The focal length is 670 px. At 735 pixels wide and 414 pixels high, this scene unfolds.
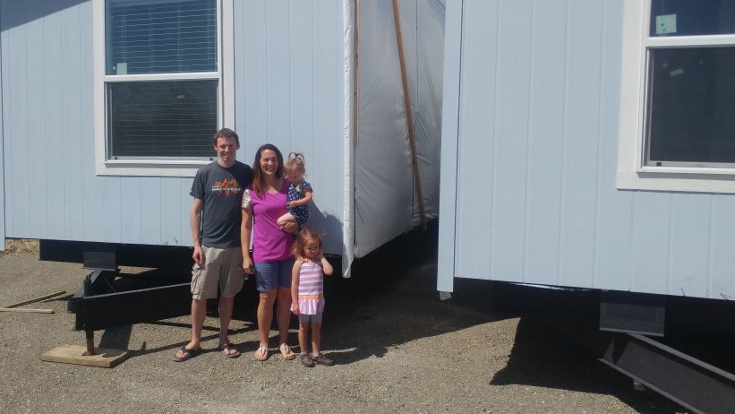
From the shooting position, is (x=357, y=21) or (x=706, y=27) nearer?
(x=706, y=27)

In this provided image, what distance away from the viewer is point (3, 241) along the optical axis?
5.13m

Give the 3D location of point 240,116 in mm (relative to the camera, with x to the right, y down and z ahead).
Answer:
(-889, -628, 4610)

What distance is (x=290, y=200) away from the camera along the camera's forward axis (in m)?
4.21

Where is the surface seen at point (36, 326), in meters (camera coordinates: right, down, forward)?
(-2.52, 0.91, 4.97)

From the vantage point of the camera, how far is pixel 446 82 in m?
3.63

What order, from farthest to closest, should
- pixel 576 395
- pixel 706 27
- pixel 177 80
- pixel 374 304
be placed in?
1. pixel 374 304
2. pixel 177 80
3. pixel 576 395
4. pixel 706 27

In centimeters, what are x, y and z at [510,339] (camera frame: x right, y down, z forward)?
(97, 90, 467)

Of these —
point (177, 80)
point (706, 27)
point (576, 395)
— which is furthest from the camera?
point (177, 80)

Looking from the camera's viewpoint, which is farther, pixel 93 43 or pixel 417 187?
pixel 417 187

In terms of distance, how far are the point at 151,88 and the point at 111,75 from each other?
12.8 inches

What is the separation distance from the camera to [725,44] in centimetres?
316

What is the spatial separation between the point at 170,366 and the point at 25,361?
0.97m

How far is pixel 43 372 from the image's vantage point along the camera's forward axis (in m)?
4.05

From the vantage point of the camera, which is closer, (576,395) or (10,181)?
(576,395)

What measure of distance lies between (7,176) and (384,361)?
3269 mm

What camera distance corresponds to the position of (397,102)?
548 cm

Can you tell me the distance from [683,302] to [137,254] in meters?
3.72

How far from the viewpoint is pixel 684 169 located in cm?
326

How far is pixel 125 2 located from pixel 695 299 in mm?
4112

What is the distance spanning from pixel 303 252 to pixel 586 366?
6.08ft

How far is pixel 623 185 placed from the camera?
338 centimetres

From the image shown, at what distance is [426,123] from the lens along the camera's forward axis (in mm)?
6562
